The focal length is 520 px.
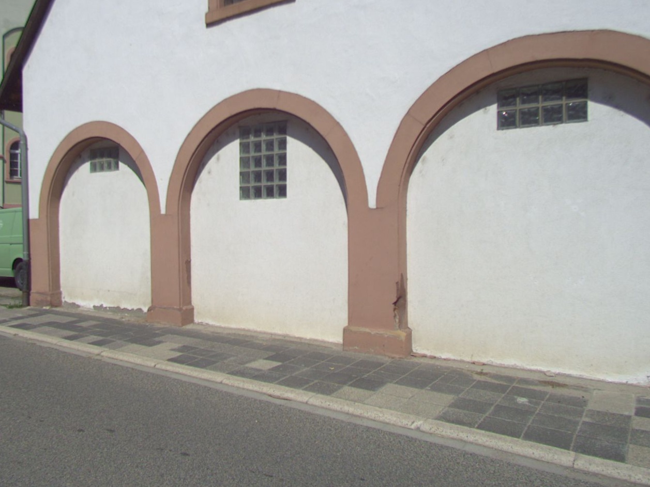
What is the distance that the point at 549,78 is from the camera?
5.37m

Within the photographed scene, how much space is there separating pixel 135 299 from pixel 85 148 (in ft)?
9.28

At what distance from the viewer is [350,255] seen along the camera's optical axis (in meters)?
6.43

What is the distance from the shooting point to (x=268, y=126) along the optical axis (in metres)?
7.02

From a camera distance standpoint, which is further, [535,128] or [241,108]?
[241,108]

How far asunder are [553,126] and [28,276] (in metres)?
10.8

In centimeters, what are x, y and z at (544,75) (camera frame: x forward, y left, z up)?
(538, -215, 163)

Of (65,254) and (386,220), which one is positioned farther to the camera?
(65,254)

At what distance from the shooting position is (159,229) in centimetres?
763

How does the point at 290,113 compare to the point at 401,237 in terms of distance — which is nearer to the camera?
the point at 401,237

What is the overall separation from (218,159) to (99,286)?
3.35 meters

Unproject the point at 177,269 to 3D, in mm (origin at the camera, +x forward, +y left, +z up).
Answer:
(7455, 2185, -380)

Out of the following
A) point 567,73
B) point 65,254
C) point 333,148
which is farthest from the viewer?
point 65,254

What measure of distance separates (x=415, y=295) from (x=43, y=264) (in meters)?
6.94

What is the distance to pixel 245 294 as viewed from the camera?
23.4 ft

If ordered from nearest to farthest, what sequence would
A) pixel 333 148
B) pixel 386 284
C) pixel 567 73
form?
pixel 567 73, pixel 386 284, pixel 333 148

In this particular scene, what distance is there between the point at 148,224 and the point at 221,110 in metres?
2.31

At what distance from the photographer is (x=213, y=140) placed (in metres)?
7.28

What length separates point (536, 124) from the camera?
5.42m

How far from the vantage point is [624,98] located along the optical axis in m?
5.08

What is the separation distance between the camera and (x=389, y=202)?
594 centimetres

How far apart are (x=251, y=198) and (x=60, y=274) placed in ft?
15.1

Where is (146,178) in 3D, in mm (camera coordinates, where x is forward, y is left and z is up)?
(7702, 2779, 982)
